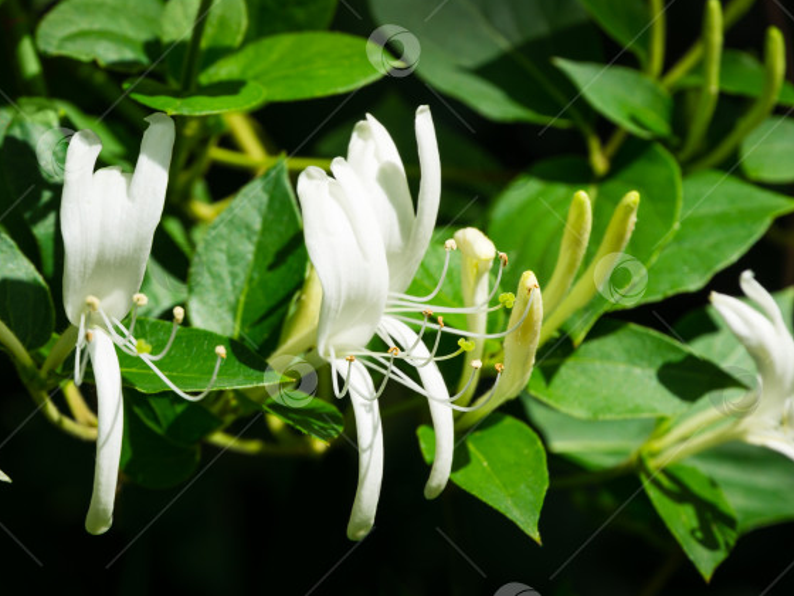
1. The curled petal lobe at (105, 432) length?
0.8 inches
2. If I'm looking through this camera, how far away is the curled petal lobe at (105, 432)?
6.8 inches
